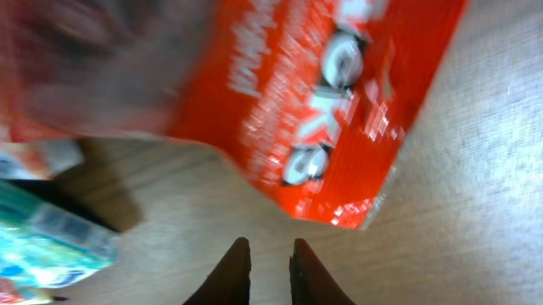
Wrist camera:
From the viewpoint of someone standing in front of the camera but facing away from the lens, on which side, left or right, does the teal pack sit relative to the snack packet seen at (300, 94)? Left.
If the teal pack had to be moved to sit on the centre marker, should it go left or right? Right.
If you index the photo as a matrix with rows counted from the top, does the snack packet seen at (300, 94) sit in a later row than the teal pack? No.
